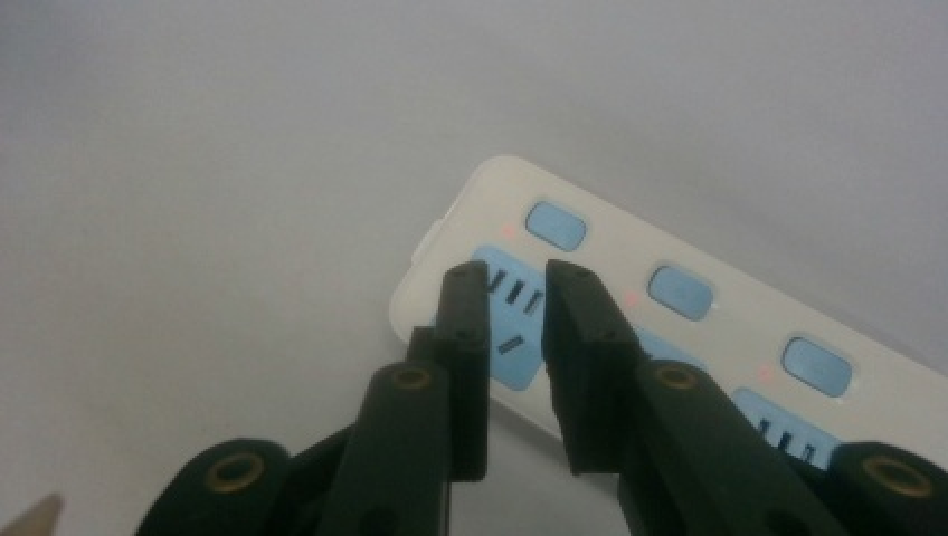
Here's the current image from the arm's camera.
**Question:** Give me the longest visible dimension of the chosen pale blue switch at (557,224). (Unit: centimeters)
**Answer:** 1.9 cm.

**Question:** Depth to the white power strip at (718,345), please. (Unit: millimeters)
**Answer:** 140 mm.

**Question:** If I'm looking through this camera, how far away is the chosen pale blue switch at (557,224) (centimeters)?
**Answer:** 15.2 cm.

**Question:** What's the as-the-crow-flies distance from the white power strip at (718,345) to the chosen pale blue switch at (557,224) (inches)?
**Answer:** 2.3 in.

